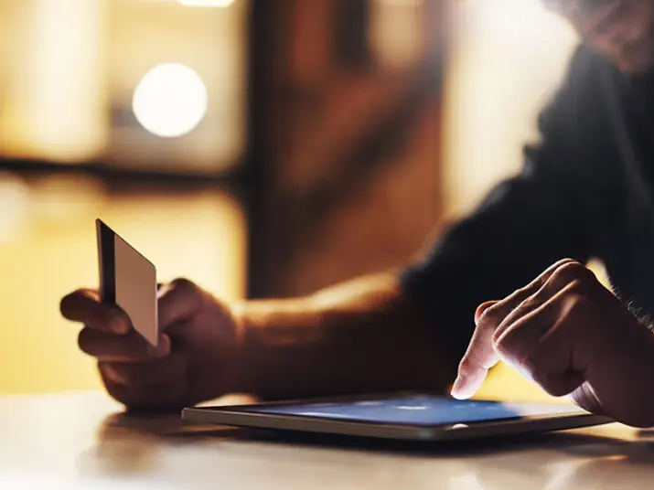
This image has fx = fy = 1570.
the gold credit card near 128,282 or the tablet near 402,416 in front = tablet
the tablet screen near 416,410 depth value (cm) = 85.9
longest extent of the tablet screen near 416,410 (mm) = 186
